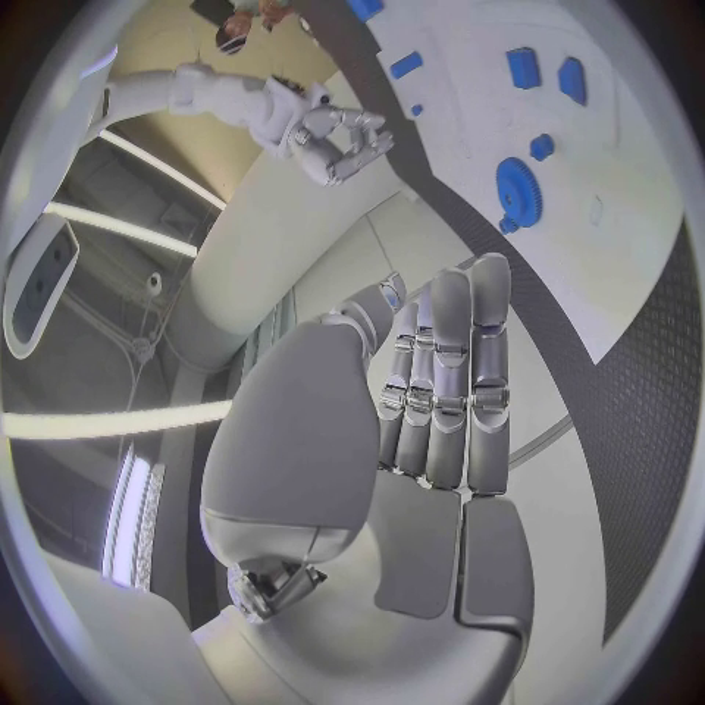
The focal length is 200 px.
Q1. Check whether the surface at [247, 241] lies at a greater depth than the surface at [285, 276]. Answer yes or no.
A1. No

Q2. Tell me the distance from the camera to the surface at [391, 266]. Reply in plain English.
A2. The distance from the camera to the surface at [391, 266] is 1285 mm.

Q3. I'm wondering how far the surface at [410, 270] is from the surface at [247, 241]. Reply in plain English.
A3. Between the surface at [247, 241] and the surface at [410, 270], the distance is 1103 mm.

Q4. The surface at [370, 188] is how far from the surface at [234, 201]? Reply in plain English.
A4. The straight-line distance between the surface at [234, 201] and the surface at [370, 188] is 947 mm.

Q5. Say which is nearer to the lens: the surface at [370, 188] or the surface at [234, 201]. Reply in plain English.
A5. The nearer to the camera, of the surface at [370, 188] and the surface at [234, 201], is the surface at [234, 201].

Q6. how far is the surface at [391, 266] from the surface at [363, 178] in real life
Reply in plain English.
A6. In the real scene, the surface at [363, 178] and the surface at [391, 266] are separated by 522 mm, point to point.

Q7. Estimate how far from the lens the surface at [410, 270] is. Reply in plain English.
A7. The surface at [410, 270] lies at roughly 1198 mm from the camera.

Q8. Report the depth value at the surface at [363, 178]. Reply in plain English.
A8. The distance from the camera to the surface at [363, 178] is 1137 mm.

